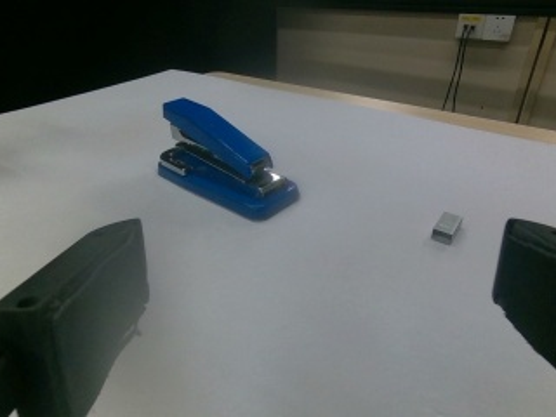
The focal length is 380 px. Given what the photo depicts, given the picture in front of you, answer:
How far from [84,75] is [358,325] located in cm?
93.7

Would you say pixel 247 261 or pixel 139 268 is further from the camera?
pixel 247 261

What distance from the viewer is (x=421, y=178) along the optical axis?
31.2 cm

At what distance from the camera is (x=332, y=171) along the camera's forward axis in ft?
1.081

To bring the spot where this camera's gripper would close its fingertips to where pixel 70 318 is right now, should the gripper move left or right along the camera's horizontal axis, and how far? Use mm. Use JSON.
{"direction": "left", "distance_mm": 44}

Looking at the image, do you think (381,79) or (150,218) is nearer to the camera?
(150,218)

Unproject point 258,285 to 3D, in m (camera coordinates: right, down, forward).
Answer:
(-0.011, 0.044, 0.216)

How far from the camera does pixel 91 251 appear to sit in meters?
0.072

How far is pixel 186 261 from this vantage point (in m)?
0.237

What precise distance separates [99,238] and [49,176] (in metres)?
0.323

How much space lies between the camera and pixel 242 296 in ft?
0.688

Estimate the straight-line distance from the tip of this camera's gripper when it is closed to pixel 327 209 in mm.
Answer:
169

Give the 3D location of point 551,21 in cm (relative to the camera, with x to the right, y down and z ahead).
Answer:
(85.0, -58.0, 114.7)

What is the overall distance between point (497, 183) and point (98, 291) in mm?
314

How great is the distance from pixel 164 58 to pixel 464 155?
3.050ft

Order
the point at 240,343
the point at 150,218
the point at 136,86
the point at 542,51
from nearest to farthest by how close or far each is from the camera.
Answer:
the point at 240,343 < the point at 150,218 < the point at 136,86 < the point at 542,51

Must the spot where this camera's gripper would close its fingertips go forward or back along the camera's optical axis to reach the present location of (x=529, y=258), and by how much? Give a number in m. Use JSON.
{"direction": "back", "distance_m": 0.036}

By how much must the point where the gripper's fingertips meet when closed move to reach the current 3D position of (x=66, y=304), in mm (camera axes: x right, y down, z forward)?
(-44, 9, -53)

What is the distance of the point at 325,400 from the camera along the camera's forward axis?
15.7 cm

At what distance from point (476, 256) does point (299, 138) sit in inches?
8.65

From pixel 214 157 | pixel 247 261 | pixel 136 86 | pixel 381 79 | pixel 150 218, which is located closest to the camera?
pixel 247 261

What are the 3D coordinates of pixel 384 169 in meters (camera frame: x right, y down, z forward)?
(0.094, -0.034, 0.329)

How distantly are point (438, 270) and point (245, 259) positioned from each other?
11.5 cm

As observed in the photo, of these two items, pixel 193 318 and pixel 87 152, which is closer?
pixel 193 318

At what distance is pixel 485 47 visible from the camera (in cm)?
126.4

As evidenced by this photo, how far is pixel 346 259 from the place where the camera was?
23.1 cm

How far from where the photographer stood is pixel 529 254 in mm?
76
